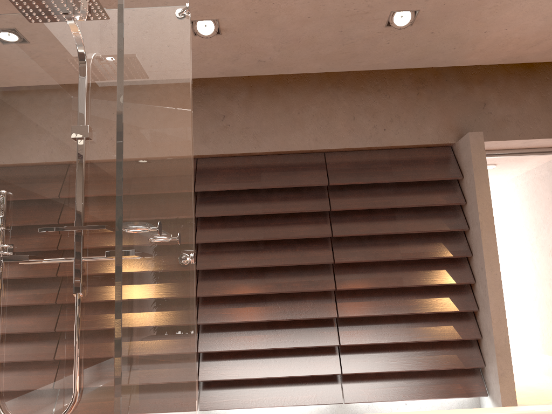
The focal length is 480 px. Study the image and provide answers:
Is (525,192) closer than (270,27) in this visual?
No

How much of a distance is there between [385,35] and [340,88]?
75cm

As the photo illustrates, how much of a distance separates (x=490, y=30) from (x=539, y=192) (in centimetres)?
152

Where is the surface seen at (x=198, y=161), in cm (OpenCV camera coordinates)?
(-59, -34, 366)

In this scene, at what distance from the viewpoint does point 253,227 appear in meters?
3.48

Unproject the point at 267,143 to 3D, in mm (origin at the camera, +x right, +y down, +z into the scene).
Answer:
(-63, -484, 3619)

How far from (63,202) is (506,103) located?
324 cm

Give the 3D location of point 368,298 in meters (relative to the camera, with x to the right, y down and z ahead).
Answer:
(0.66, 0.65, 3.41)

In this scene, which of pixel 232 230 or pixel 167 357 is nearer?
pixel 167 357

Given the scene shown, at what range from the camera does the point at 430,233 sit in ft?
11.5

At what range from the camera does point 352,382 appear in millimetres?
3309

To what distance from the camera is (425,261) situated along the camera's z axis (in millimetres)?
3476

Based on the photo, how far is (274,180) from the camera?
11.5ft

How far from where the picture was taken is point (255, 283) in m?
3.40

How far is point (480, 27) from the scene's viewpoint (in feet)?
9.65

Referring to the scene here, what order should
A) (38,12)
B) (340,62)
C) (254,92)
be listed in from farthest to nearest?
(254,92), (340,62), (38,12)

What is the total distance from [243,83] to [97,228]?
2.20m

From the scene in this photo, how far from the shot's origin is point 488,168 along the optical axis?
3.87 meters

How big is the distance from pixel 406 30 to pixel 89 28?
1860 millimetres

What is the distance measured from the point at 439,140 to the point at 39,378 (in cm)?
302

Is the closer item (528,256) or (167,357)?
(167,357)

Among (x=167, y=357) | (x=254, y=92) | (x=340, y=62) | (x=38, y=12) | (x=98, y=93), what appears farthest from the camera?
(x=254, y=92)

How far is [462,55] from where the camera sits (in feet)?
10.8
